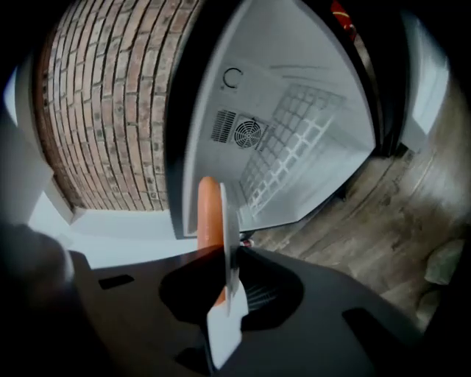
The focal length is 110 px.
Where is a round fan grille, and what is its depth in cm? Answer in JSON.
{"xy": [247, 134], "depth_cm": 29.1}
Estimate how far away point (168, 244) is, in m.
0.582
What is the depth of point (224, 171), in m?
0.383
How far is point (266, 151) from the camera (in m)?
0.302
